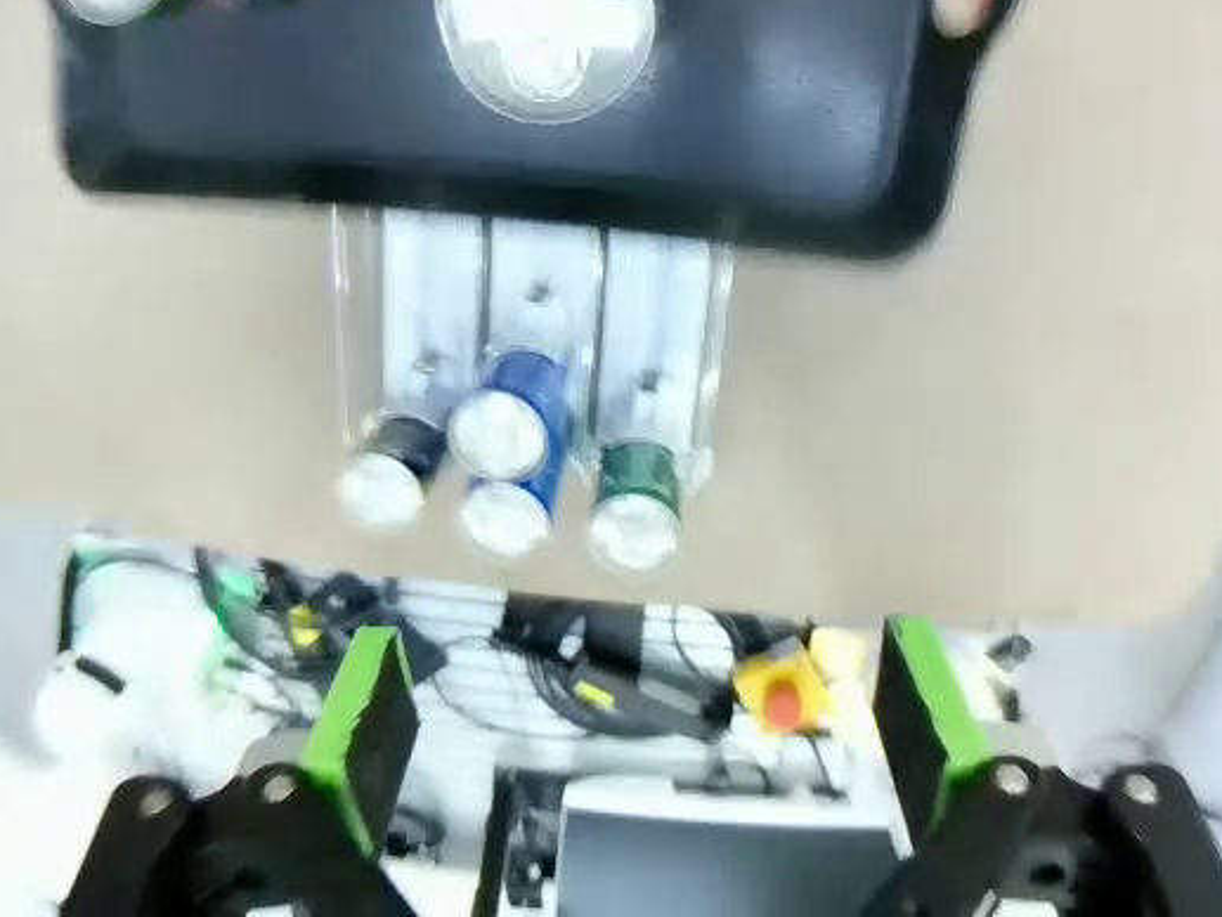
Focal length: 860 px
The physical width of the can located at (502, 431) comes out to 5 cm.
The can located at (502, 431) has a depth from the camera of 44 cm.
